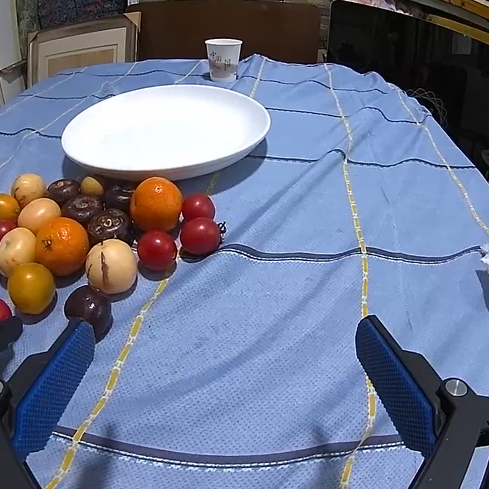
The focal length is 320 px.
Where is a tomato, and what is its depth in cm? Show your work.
Pixel: (155, 246)
Endpoints: (157, 230), (157, 271)
Span in pixels = 271 − 230 = 41 px
Actual span ≈ 3.0 cm
Depth = focal length × actual span ÷ span in pixels = 320 × 3.0 ÷ 41 = 23.4 cm
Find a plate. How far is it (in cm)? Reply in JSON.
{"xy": [173, 132], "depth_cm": 40.8}
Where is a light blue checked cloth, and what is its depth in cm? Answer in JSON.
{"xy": [228, 426], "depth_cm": 15.4}
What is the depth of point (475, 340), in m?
0.18
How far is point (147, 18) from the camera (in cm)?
125.4
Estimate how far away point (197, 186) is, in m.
0.33
